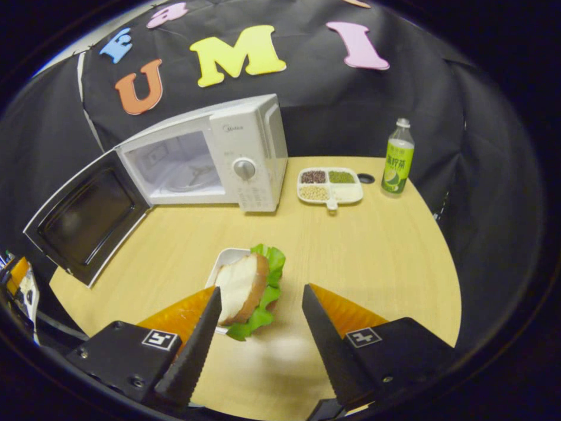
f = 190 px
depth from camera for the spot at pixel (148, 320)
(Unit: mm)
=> around 71 millimetres
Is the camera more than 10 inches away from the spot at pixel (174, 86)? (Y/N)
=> Y
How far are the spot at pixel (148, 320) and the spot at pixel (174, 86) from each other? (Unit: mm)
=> around 884 millimetres
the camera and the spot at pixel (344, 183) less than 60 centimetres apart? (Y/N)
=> Y
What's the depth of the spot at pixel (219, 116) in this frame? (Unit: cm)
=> around 25.3 centimetres
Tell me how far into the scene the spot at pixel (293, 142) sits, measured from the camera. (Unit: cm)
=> around 69.3 centimetres
